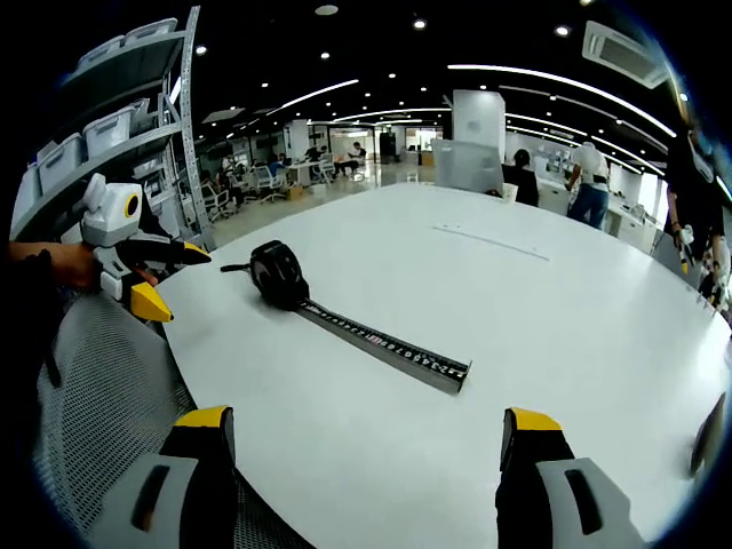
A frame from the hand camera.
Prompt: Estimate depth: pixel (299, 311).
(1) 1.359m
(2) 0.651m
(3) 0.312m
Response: 3

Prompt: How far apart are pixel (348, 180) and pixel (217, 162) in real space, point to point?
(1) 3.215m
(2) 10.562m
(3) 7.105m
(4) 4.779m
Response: 1

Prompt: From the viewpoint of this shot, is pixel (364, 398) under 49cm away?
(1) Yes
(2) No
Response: 1

